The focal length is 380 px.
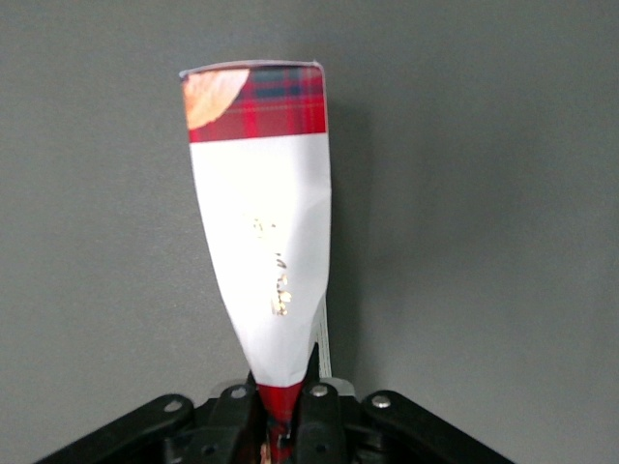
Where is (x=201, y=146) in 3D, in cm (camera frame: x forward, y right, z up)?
(11.1, -3.3, 2.7)

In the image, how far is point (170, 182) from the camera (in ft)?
0.621

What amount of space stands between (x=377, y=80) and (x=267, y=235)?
0.356 feet

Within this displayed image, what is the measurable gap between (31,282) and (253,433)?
0.543 feet

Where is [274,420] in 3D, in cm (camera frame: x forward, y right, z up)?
(12.1, -1.2, -6.0)

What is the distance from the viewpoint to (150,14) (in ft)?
0.569

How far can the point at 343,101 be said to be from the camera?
181 mm

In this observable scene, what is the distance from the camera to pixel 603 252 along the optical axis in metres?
0.194

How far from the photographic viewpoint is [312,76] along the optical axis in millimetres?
110

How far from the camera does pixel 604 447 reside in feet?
0.708

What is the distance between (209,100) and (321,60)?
8.9cm

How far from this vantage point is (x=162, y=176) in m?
0.189

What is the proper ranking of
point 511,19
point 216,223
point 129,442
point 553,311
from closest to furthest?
point 129,442, point 216,223, point 511,19, point 553,311

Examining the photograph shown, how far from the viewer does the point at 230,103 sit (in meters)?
0.107

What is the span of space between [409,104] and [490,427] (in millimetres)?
186

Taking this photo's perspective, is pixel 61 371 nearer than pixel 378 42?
No

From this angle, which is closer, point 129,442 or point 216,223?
point 129,442

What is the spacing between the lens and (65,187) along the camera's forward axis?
0.623 feet

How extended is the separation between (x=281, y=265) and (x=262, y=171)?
1.13 inches

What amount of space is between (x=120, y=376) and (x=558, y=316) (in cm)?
24.5

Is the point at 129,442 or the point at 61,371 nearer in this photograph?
the point at 129,442

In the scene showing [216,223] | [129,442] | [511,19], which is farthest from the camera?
[511,19]

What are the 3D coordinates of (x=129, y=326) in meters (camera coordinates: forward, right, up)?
(0.206, -0.101, -0.049)
